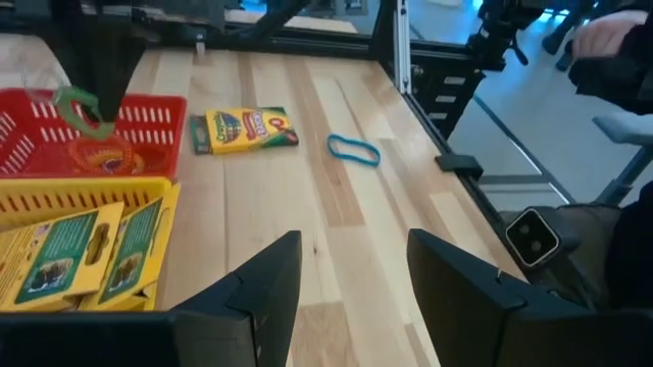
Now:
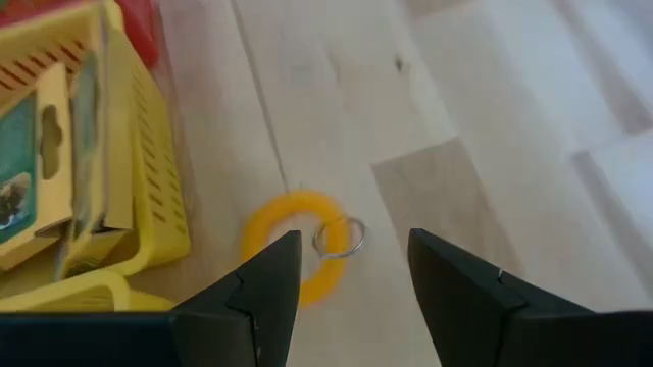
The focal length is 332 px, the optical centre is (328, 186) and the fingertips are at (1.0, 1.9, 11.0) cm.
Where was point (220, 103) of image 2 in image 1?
[199, 246]
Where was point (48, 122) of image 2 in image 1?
[97, 233]
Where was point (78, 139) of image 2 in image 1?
[120, 245]
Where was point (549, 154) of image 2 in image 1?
[392, 321]
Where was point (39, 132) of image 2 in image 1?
[91, 236]
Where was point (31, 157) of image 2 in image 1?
[79, 249]
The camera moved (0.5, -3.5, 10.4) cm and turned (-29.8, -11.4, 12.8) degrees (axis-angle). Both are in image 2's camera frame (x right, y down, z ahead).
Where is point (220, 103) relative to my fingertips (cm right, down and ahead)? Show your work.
In image 1: (199, 246)
Lens distortion: small
Corrected for the turn = (199, 246) rotated by (29.8, 11.4, -12.8) degrees = (265, 90)
Parallax in x = 265 - 220 = 45 px
Pixels from centre = 265 - 328 = -63 px
Depth = (focal length * move right - pixels from centre * move ahead) / parallax = (332 * 0.5 - (-63) * 10.4) / 45 = (166 - (-655.2)) / 45 = 821.2 / 45 = 18.2 cm
Right of the camera = (x - centre x) * depth / focal length = (220 - 328) * 18.2 / 332 = -5.9 cm
Down from the camera = (y - centre y) * depth / focal length = (103 - 186) * 18.2 / 332 = -4.5 cm
Offset = (right, down, depth) - fingertips = (-5.9, -4.5, 18.2) - (1.0, 1.9, 11.0) = (-6.9, -6.4, 7.2) cm
Is that point where the fingertips would close? no
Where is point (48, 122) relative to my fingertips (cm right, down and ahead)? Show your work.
In image 1: (97, 233)
Lens distortion: small
Corrected for the turn = (97, 233) rotated by (29.8, 11.4, -12.8) degrees = (176, 100)
Parallax in x = 176 - 48 = 128 px
Pixels from centre = 176 - 328 = -152 px
Depth = (focal length * move right - pixels from centre * move ahead) / parallax = (332 * 0.5 - (-152) * 10.4) / 128 = (166 - (-1580.8)) / 128 = 1746.8 / 128 = 13.6 cm
Right of the camera: about -11.7 cm
Down from the camera: about -2.7 cm
Offset = (right, down, depth) - fingertips = (-11.7, -2.7, 13.6) - (1.0, 1.9, 11.0) = (-12.7, -4.6, 2.6) cm
Is that point where the fingertips would close? no
